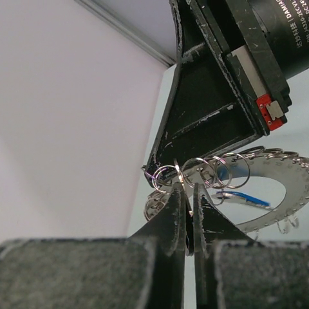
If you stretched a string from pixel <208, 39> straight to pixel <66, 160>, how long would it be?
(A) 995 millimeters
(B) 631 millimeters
B
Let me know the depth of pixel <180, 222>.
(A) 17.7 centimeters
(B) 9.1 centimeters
B
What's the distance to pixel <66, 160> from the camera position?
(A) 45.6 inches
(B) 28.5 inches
B
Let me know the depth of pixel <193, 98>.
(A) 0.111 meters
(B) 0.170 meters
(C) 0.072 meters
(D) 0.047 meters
B
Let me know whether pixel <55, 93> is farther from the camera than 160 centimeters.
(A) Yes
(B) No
B
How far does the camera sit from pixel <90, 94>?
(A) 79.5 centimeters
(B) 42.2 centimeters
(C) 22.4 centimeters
A
